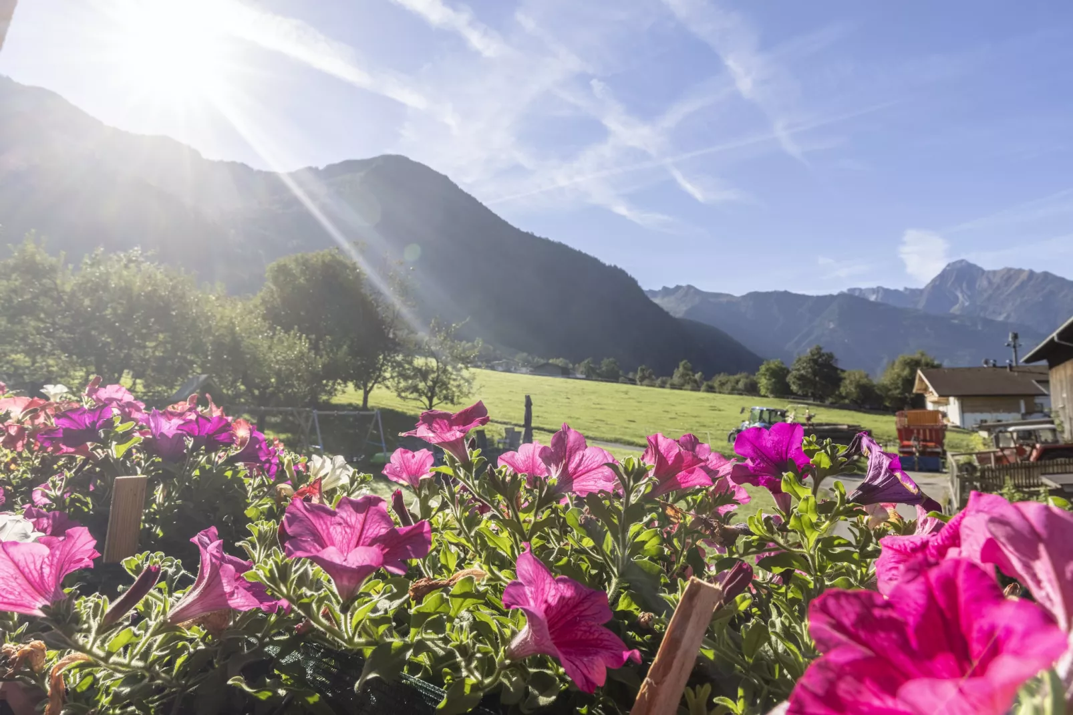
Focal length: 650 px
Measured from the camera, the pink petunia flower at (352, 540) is 36.3 cm away.
